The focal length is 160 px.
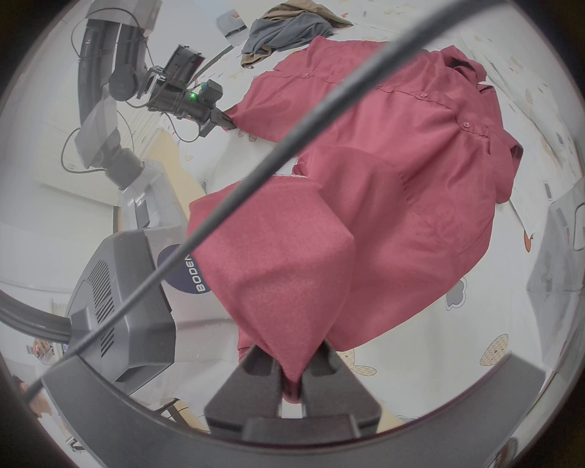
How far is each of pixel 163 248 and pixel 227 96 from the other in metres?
0.534

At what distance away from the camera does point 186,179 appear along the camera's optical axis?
382mm

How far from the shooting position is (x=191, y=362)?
4.05 inches

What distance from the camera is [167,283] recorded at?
0.426 ft

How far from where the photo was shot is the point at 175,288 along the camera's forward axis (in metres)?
0.133

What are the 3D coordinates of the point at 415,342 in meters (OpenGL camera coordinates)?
(0.160, -0.139, -0.147)

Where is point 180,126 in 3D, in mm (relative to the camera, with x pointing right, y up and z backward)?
(-471, 457, -496)

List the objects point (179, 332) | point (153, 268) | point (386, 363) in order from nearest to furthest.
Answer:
point (179, 332) < point (153, 268) < point (386, 363)

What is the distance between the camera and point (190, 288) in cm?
14.4

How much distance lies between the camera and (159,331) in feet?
0.309

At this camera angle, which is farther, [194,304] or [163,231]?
[163,231]

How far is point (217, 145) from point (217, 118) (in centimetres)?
9.2

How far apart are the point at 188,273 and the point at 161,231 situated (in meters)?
0.078

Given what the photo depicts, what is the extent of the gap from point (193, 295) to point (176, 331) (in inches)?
1.66

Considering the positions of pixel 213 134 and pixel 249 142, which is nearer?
pixel 249 142

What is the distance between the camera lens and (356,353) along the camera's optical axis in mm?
174

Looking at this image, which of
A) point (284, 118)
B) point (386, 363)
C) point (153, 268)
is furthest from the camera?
point (284, 118)

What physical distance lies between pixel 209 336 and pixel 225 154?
0.356 m

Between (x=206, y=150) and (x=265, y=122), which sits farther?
(x=206, y=150)

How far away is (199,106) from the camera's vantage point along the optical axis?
0.219 metres

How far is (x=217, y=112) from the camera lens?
0.257 m

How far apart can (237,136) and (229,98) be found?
229 millimetres

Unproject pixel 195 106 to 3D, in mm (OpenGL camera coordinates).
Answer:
(-179, 238, -213)
